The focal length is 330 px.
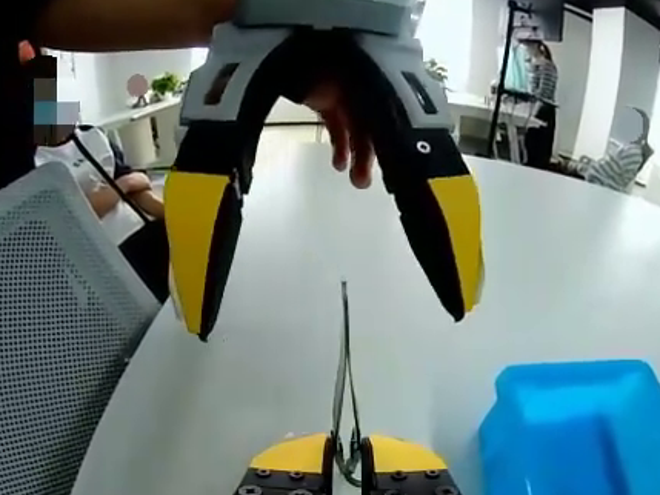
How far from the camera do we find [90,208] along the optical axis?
20.8 cm

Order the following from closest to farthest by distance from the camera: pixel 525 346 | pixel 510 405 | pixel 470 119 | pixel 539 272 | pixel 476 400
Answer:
pixel 510 405, pixel 476 400, pixel 525 346, pixel 539 272, pixel 470 119

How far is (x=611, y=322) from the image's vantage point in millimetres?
221

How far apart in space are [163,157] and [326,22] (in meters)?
3.67

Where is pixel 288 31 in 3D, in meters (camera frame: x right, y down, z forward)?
(-0.019, -0.092, 0.115)

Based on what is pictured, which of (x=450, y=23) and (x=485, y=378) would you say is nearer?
(x=485, y=378)

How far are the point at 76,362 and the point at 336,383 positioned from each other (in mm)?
192

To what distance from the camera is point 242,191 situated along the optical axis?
0.353ft

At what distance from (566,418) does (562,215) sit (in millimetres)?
382

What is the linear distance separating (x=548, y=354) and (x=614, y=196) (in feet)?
2.19

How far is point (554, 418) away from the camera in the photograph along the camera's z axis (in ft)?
0.47

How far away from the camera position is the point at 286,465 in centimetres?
7.8

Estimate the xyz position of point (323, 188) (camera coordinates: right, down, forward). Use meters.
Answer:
(-0.009, -0.084, 0.455)

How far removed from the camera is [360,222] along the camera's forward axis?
14.53 inches

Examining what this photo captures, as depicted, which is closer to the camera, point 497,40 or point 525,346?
point 525,346

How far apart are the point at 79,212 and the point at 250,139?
189mm

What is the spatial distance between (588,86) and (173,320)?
476.5cm

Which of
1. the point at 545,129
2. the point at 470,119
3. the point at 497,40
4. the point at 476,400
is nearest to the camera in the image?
the point at 476,400

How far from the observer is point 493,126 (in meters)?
1.64

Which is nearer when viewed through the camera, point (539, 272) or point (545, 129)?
point (539, 272)

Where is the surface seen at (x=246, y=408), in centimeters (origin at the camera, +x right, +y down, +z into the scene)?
(-5.1, 9.4, 17.2)

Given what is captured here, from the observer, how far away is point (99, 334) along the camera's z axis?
0.653 ft

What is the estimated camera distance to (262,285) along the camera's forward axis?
0.892 feet
